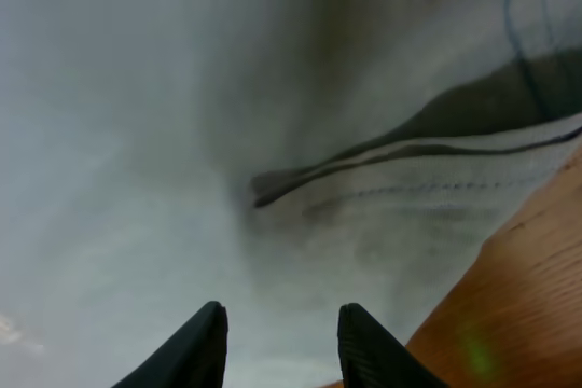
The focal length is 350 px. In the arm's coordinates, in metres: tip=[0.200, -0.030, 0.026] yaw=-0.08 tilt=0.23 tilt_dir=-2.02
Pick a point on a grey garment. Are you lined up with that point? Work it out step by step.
Grey garment: at (125, 104)
Going straight down, the gripper lands at: (290, 233)
Offset right in the image: about -0.049 m
Offset up in the image: about 0.045 m
Image right, in the arm's axes = (cos(yaw), sin(yaw)) = (cos(-0.08), sin(-0.08)) = (0.997, -0.080)
Image up, in the arm's axes = (-sin(yaw), cos(yaw)) = (0.080, 0.997)
Move = offset right * image right + offset up * image up = -0.049 * (0.997, -0.080) + 0.045 * (0.080, 0.997) = (-0.045, 0.049) m
Goal = tip + move = (0.200, -0.030) + (-0.045, 0.049) = (0.155, 0.019) m
Distance to move = sqrt((-0.045)^2 + 0.049^2) = 0.067 m
Lined up (within 0.02 m)? 0.067 >= 0.02, so no
